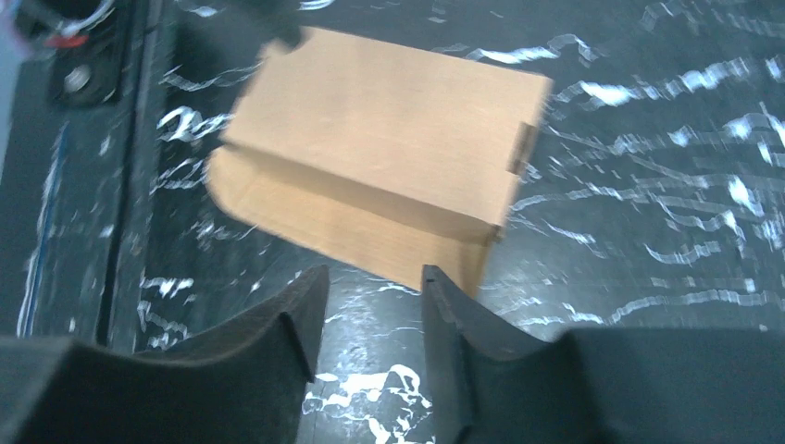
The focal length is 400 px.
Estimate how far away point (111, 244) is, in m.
0.32
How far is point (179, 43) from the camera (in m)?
0.35
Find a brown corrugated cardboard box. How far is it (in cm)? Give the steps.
Location: (380, 133)
Edge pixels: (334, 256), (409, 48)
Apparent size = sqrt((409 - 334)^2 + (256 - 48)^2) = 221 px
Physical size ≈ 14.3 cm
Distance = focal length * physical size / apparent size = 400 * 14.3 / 221 = 25.9 cm
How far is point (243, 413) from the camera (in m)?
0.06
